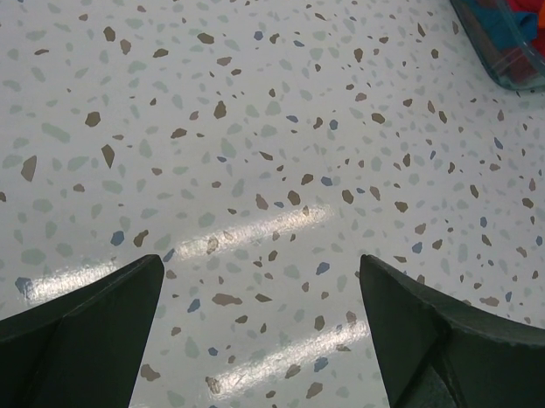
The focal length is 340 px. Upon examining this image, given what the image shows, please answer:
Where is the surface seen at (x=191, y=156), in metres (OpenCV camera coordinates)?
(-0.092, -0.053, 0.388)

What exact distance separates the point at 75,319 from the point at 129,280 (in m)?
0.031

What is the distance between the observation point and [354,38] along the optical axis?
0.497 m

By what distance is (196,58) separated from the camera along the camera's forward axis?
42.2cm

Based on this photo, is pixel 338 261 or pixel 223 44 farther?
pixel 223 44

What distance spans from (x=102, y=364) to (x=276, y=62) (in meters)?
0.427

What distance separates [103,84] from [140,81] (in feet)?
0.129

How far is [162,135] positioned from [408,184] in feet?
1.042

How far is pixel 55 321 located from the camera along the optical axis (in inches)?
3.05

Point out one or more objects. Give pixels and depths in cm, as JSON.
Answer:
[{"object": "basket", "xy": [505, 44], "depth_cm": 49.5}]

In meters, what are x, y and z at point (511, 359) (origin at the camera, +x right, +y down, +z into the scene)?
(0.038, 0.025, 0.053)

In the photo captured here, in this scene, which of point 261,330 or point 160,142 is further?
point 160,142

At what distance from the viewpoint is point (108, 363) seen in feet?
0.328

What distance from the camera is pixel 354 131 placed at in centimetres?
45.4

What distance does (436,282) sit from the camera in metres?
0.426

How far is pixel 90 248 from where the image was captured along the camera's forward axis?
0.338m

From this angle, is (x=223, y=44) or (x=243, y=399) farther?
(x=223, y=44)

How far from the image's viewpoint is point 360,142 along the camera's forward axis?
0.452m
